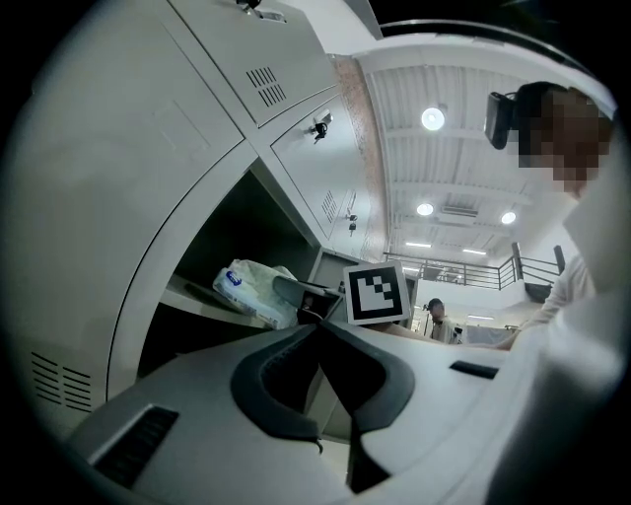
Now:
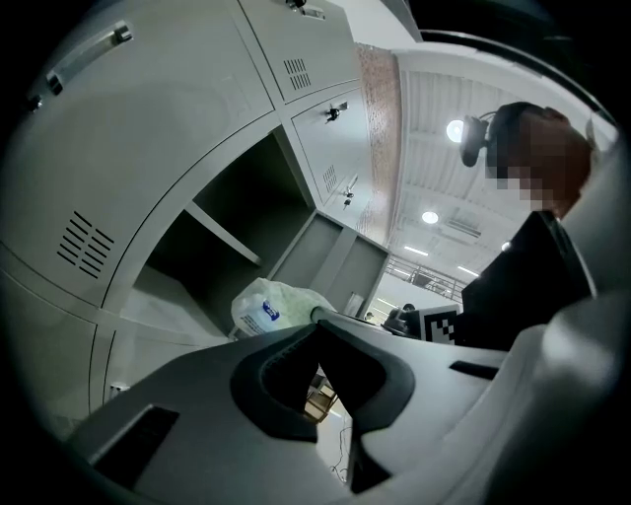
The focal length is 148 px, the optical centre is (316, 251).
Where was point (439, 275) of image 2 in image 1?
[447, 264]
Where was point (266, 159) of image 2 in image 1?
[251, 203]
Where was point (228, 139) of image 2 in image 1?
[185, 199]
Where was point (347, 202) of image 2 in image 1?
[352, 227]
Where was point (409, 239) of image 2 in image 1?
[409, 235]
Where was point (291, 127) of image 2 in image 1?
[272, 157]
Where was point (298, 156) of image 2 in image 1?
[289, 192]
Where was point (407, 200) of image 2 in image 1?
[399, 198]
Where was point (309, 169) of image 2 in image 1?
[305, 204]
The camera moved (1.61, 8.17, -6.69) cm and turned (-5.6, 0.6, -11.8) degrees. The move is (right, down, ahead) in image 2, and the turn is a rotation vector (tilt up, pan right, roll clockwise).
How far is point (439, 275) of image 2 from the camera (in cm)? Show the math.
Match in image 1: (447, 264)
Lens distortion: too large to triangulate
Estimated depth ≈ 448.3 cm
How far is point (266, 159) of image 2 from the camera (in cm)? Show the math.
Match in image 1: (251, 203)
Lens distortion: too large to triangulate
Estimated depth ≈ 34.7 cm
